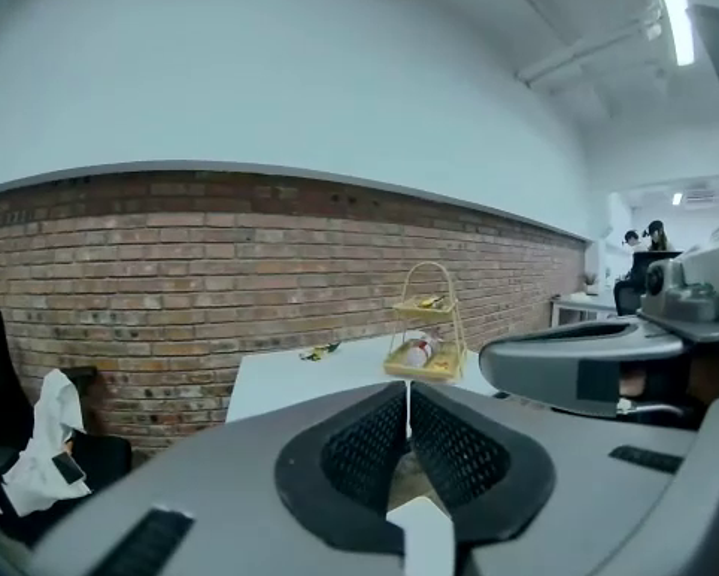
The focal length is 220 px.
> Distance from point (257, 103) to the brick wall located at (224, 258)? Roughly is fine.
56 cm.
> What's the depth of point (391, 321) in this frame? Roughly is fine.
105 cm.
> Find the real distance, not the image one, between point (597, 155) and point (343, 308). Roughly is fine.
359 cm.
